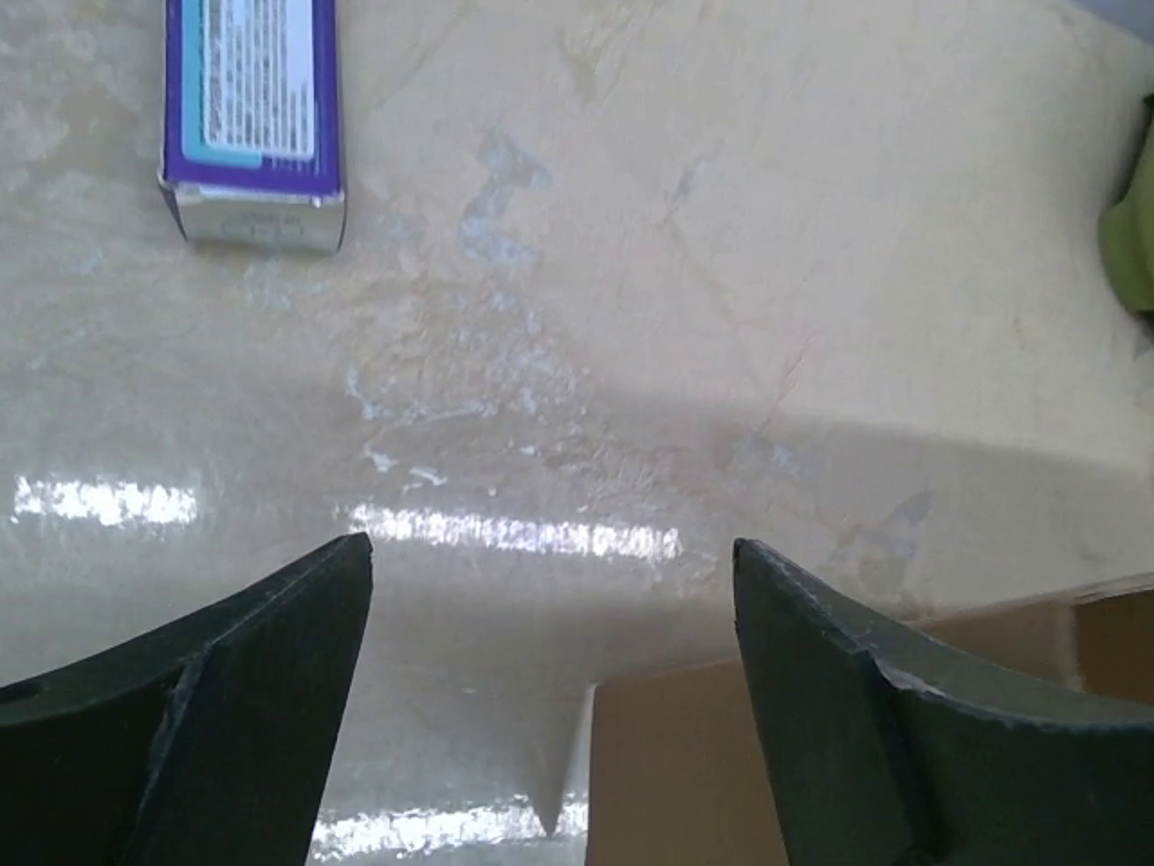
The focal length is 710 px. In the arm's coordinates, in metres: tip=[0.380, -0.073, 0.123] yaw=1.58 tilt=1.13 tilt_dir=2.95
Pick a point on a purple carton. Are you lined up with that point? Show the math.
Purple carton: pixel (249, 154)
Where the gripper would land if lowered vertically: (445, 579)
Error right in the image ≈ -0.073 m
Error up in the image ≈ 0.120 m
Image right, in the arm's axes = (cos(yaw), sin(yaw)) = (cos(1.58), sin(1.58)) = (-0.009, 1.000)
Image up, in the arm's axes = (-sin(yaw), cos(yaw)) = (-1.000, -0.009)
Move = error right * image right + error up * image up = -0.073 * (-0.009, 1.000) + 0.120 * (-1.000, -0.009) = (-0.119, -0.074) m
Target = tip + move = (0.380, -0.073) + (-0.119, -0.074) = (0.261, -0.147) m
Distance to move = sqrt((-0.119)^2 + (-0.074)^2) = 0.140 m
Lined up (within 0.02 m)? 0.140 >= 0.02, so no
